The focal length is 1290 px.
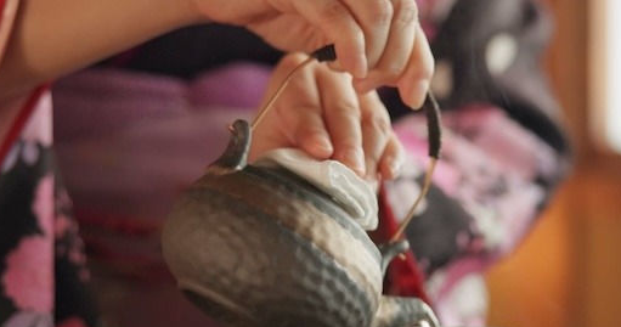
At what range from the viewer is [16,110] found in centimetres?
121

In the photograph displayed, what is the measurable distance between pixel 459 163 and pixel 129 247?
40cm

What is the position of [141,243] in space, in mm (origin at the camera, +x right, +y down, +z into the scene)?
(-178, 85, 1375)

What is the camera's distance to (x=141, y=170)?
1367 millimetres

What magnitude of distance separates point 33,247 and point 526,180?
0.63m

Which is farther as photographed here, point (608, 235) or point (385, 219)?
point (608, 235)

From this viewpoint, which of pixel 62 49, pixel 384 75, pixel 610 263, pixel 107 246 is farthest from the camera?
pixel 610 263

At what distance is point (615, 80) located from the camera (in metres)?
2.92

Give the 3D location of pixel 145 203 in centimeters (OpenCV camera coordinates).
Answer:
(-17, 4, 136)

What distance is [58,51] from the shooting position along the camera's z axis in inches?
44.2

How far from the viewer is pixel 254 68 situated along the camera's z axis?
4.83ft

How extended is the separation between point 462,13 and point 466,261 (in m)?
0.35

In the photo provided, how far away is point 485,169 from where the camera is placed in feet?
5.05

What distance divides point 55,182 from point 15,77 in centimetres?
17

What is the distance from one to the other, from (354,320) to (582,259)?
213 cm

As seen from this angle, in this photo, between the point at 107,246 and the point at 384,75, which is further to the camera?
the point at 107,246

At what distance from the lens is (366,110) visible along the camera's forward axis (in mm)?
1062

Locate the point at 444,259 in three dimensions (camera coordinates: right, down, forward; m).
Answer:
(0.14, 0.10, 1.38)

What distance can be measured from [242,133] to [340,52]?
0.10 meters

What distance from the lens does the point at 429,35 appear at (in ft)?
5.30

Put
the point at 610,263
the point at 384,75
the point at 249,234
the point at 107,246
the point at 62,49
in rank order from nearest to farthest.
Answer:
the point at 249,234 < the point at 384,75 < the point at 62,49 < the point at 107,246 < the point at 610,263

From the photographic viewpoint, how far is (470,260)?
145cm

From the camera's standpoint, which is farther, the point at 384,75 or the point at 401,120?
the point at 401,120
